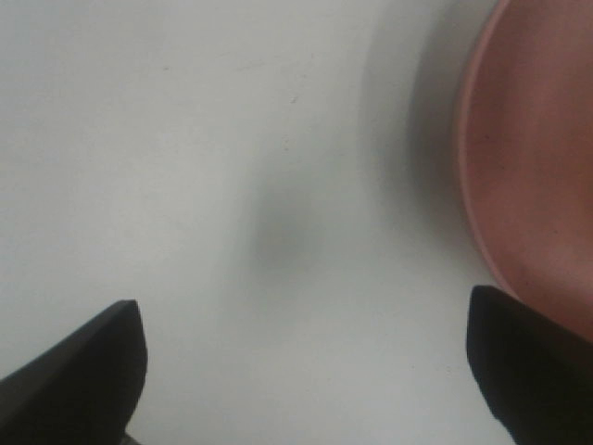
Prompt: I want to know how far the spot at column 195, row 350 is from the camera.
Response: about 22 cm

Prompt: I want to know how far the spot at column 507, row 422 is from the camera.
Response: about 10 cm

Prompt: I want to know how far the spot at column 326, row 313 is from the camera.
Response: about 22 cm

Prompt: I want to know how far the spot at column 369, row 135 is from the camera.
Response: about 21 cm

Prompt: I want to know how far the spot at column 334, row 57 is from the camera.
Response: about 21 cm

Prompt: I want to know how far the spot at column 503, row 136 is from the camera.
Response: about 21 cm

